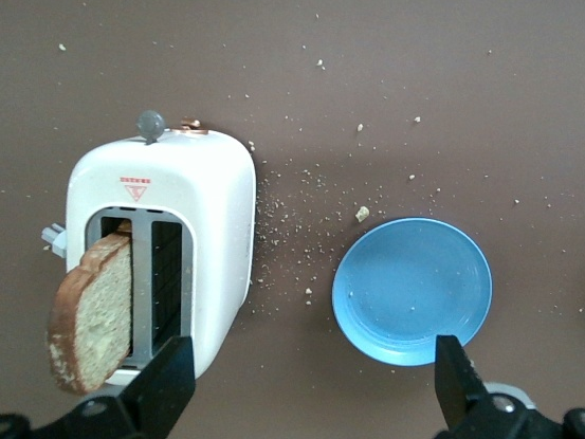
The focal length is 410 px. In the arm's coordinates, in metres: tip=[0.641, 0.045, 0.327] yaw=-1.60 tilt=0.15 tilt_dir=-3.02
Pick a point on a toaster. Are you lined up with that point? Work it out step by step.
Toaster: at (182, 182)
Spot straight below the gripper: (326, 176)
Error right in the image ≈ -0.112 m
Error up in the image ≈ 0.031 m
Image right, in the arm's axes = (cos(yaw), sin(yaw)) = (cos(-1.60), sin(-1.60)) = (-0.029, -1.000)
Image up, in the arm's axes = (-sin(yaw), cos(yaw)) = (1.000, -0.029)
Move = error right × image right + error up × image up = -0.112 × (-0.029, -1.000) + 0.031 × (1.000, -0.029) = (0.034, 0.111) m
New position = tip + move = (0.641, 0.045) + (0.034, 0.111) = (0.675, 0.156) m
Length of the move = √(0.034² + 0.111²) = 0.116 m
Lined up (within 0.02 m)? 0.116 ≥ 0.02, so no
